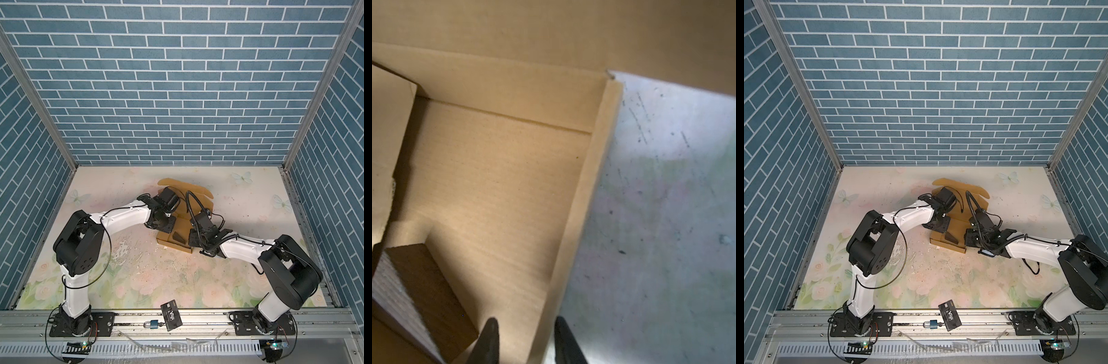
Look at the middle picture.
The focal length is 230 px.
<question>hand lined up w/ the dark block at (420, 288) to within 30 mm? Reply YES or NO.</question>
<answer>NO</answer>
<question>Along the approach direction, how far is the dark block at (420, 288) past the fingertips?</question>
<answer>30 mm</answer>
